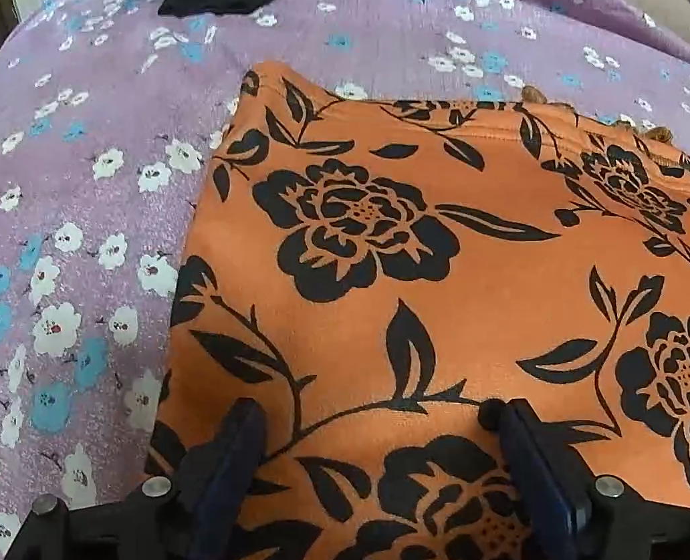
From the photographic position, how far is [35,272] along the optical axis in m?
0.158

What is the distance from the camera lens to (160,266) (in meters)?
0.161

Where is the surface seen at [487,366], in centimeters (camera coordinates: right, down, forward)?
(4.3, 2.6, 11.8)

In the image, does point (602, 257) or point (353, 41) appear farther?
point (353, 41)

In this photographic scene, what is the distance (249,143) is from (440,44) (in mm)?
238

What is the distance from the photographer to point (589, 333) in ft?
0.399

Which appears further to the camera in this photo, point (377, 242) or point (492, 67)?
point (492, 67)

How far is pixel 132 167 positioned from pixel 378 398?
18.2 centimetres

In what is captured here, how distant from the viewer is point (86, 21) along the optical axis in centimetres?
36.4

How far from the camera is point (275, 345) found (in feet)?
0.401

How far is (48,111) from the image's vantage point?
0.249 metres

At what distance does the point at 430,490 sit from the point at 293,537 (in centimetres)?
3.8

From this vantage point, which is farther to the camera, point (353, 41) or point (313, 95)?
point (353, 41)

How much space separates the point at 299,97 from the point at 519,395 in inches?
6.41

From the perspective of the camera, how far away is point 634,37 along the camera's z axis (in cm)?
37.7

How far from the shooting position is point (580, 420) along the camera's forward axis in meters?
0.105

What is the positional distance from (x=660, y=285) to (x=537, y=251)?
59 mm

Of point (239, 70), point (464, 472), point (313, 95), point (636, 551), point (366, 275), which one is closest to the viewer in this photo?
point (636, 551)

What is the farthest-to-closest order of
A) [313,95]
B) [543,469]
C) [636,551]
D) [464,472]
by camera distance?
[313,95]
[464,472]
[543,469]
[636,551]

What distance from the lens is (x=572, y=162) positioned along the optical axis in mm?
195

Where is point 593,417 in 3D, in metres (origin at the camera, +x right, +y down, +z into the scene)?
(0.076, 0.042, 0.105)

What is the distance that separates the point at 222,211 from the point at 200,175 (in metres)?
0.063

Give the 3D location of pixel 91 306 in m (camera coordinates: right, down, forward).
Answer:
(-0.106, 0.010, 0.149)
